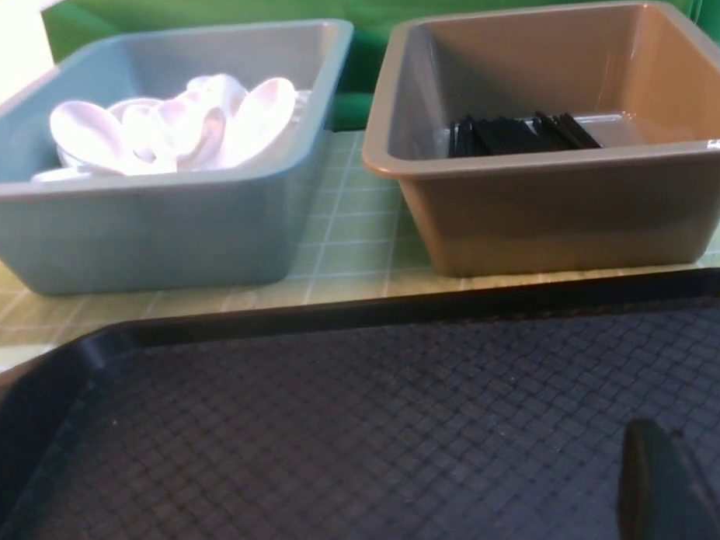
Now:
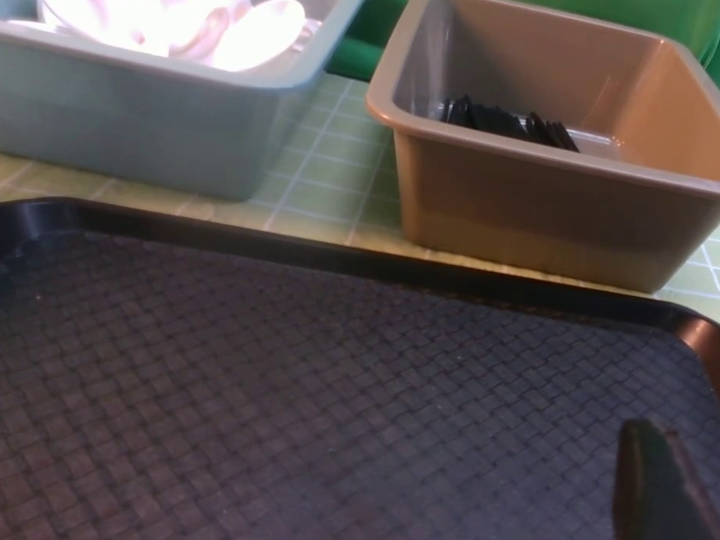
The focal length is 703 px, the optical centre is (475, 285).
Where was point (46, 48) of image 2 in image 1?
[67, 195]
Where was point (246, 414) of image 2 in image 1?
[322, 486]
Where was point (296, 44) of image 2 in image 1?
[293, 117]
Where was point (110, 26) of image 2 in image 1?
[123, 153]
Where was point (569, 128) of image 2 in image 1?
[578, 116]
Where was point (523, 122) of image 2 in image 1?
[530, 124]
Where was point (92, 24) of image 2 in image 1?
[107, 156]
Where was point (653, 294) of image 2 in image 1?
[696, 263]
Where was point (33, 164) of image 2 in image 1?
[88, 297]
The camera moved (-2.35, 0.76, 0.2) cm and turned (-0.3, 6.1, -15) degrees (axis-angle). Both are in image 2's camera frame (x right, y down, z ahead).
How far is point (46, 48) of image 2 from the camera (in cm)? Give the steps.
Same point in image 1: (67, 195)
Lens distortion: small
With the camera's turn undone = (67, 195) rotated by (0.3, -6.1, 15) degrees = (2, 65)
Parallax in x = 2 − 46 = -44 px
Pixels from centre = 2 − 475 = -473 px
Depth = (focal length × move right − pixels from centre × move ahead) ÷ parallax = (703 × (-2.35) − (-473) × 0.2) ÷ (-44) = (-1652.05 − (-94.6)) ÷ (-44) = -1557.45 ÷ (-44) = 35.4 cm
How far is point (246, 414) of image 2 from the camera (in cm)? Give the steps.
Same point in image 1: (322, 486)
Lens distortion: small
With the camera's turn undone = (322, 486) rotated by (0.3, -6.1, 15) degrees = (194, 431)
Parallax in x = 194 − 246 = -52 px
Pixels from centre = 194 − 475 = -281 px
Depth = (focal length × move right − pixels from centre × move ahead) ÷ parallax = (703 × (-2.35) − (-281) × 0.2) ÷ (-52) = (-1652.05 − (-56.2)) ÷ (-52) = -1595.85 ÷ (-52) = 30.7 cm
